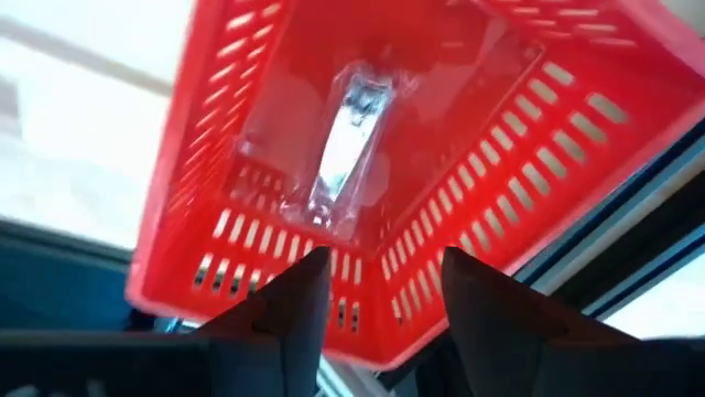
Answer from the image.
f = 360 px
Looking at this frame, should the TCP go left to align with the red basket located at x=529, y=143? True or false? False.
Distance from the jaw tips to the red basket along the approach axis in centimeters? 2.9cm.
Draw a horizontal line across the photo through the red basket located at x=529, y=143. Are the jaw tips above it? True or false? False.
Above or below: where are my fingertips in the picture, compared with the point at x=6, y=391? Above.
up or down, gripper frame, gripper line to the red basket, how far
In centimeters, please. Up: 3.0cm.
